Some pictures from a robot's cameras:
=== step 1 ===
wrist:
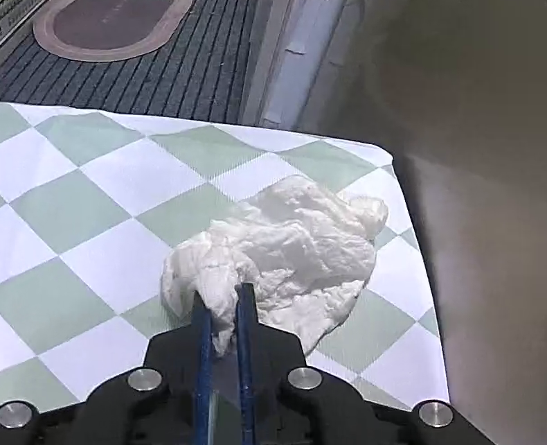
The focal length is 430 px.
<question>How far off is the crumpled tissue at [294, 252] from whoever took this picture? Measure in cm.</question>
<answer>12.7 centimetres.</answer>
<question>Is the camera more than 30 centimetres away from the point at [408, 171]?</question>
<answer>no</answer>
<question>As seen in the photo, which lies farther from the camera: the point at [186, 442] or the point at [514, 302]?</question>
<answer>I think the point at [514, 302].</answer>
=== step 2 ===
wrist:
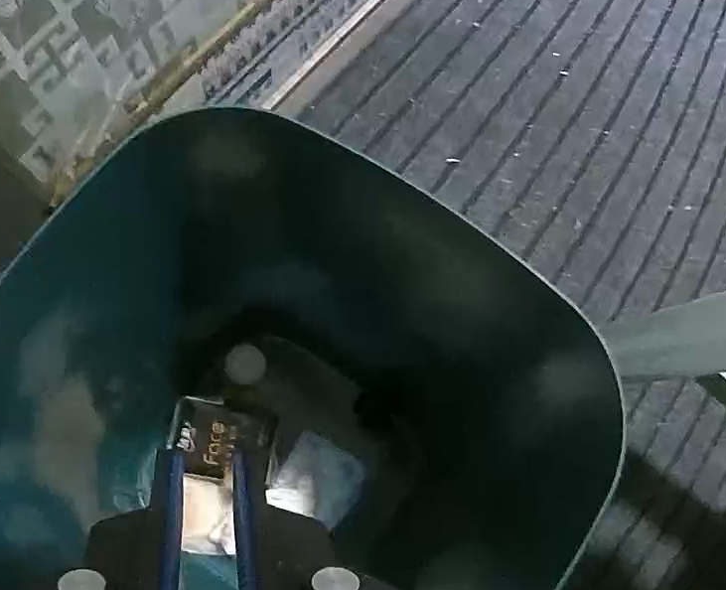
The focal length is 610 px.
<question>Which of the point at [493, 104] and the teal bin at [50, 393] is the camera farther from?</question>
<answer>The point at [493, 104] is the farther one.</answer>
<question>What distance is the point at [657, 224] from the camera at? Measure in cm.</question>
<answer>Maybe 53.9 centimetres.</answer>
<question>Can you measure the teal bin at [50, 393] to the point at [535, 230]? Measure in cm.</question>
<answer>It's about 41.4 centimetres.</answer>
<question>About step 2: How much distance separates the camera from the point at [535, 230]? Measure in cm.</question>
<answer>It's about 52.5 centimetres away.</answer>
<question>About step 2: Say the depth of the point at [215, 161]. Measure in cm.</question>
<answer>I'd estimate 24.4 centimetres.</answer>
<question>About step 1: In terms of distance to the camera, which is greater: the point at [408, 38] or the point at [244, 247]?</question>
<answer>That would be the point at [408, 38].</answer>
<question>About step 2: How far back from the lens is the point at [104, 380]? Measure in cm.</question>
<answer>I'd say 32.0 centimetres.</answer>
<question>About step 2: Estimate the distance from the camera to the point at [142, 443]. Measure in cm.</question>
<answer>The depth is 42.2 centimetres.</answer>
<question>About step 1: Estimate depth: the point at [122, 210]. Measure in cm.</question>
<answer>I'd say 14.4 centimetres.</answer>
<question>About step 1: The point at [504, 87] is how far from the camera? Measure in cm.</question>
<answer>The point at [504, 87] sits about 12.8 centimetres away.</answer>
